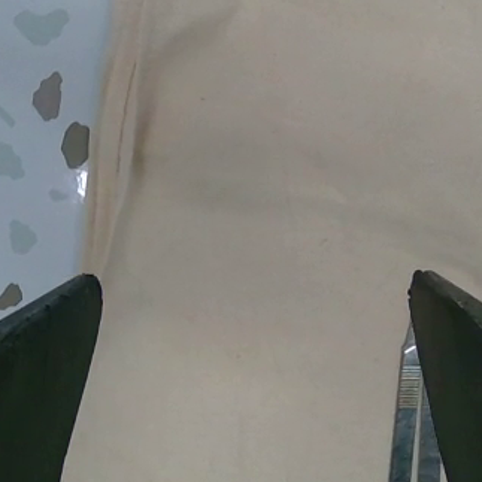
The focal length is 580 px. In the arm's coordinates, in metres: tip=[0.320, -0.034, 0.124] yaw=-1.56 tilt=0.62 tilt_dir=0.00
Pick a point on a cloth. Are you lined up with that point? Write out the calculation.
Cloth: pixel (439, 45)
Going straight down, the gripper lands at: (264, 183)
Offset right in the image ≈ 0.073 m
Offset up in the image ≈ 0.059 m
Image right, in the arm's axes = (cos(yaw), sin(yaw)) = (cos(-1.56), sin(-1.56)) = (0.011, -1.000)
Image up, in the arm's axes = (-sin(yaw), cos(yaw)) = (1.000, 0.011)
Move = offset right × image right + offset up × image up = 0.073 × (0.011, -1.000) + 0.059 × (1.000, 0.011) = (0.060, -0.072) m
New position = tip + move = (0.320, -0.034) + (0.060, -0.072) = (0.380, -0.106) m
Length of the move = √(0.060² + (-0.072)²) = 0.094 m
Lined up (within 0.02 m)? 0.094 ≥ 0.02, so no
